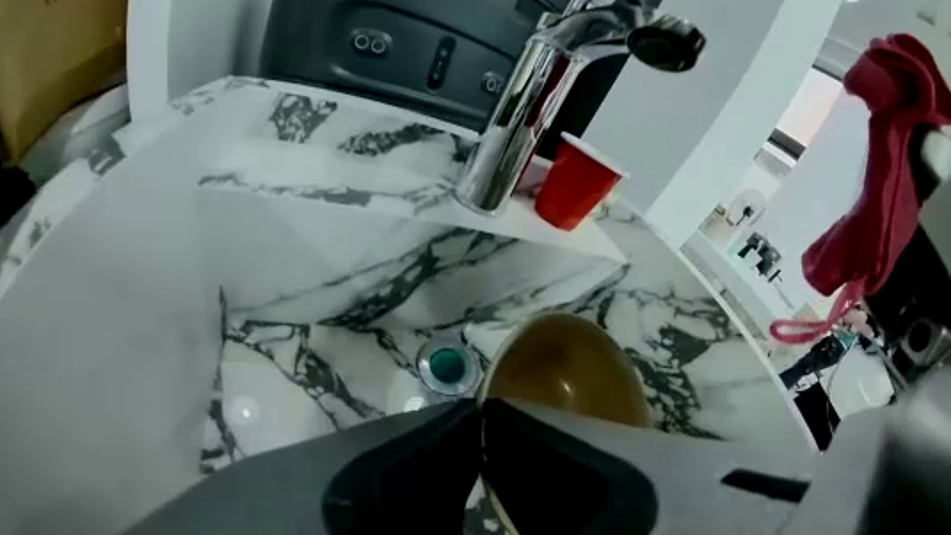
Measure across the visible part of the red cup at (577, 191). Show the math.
Physical size ≈ 5.6 cm
Edges: (549, 170), (598, 206)
Apparent size = sqrt((598 - 549)^2 + (206 - 170)^2) = 61 px
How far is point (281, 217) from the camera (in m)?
0.141
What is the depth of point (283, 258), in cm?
16.2
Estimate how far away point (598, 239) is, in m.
0.288
